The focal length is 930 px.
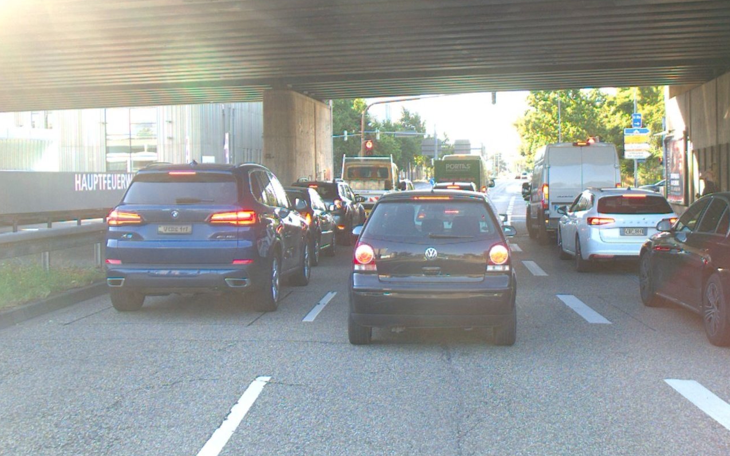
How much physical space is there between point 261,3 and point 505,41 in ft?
27.5

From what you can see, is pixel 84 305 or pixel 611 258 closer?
pixel 84 305

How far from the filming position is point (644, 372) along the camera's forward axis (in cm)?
757

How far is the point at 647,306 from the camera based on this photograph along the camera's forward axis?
11.8 metres

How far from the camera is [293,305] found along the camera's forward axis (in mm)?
11968

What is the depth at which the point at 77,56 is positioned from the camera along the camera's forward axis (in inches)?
1033

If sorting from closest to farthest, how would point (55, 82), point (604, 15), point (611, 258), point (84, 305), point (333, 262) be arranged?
point (84, 305) → point (611, 258) → point (333, 262) → point (604, 15) → point (55, 82)

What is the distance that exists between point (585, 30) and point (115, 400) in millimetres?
18742

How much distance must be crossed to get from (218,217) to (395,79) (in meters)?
25.0

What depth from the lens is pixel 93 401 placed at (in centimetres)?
675

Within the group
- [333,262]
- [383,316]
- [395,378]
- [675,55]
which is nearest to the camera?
[395,378]

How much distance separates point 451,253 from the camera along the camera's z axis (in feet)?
27.9

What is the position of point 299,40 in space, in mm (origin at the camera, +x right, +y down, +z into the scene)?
(-1725, -4705, 24229)

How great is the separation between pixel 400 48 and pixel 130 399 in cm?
2012

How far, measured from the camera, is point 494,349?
28.2 feet

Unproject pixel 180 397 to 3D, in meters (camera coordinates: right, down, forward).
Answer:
(-1.33, 1.17, 6.85)

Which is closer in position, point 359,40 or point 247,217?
point 247,217

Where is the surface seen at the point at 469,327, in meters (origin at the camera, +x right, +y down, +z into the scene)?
(0.96, 0.88, 8.52)

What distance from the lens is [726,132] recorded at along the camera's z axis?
29.1 metres

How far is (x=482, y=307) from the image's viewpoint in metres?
8.45

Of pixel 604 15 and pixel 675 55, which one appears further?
pixel 675 55

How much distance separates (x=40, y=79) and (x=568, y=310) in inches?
998

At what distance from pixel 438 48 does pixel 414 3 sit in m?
6.41
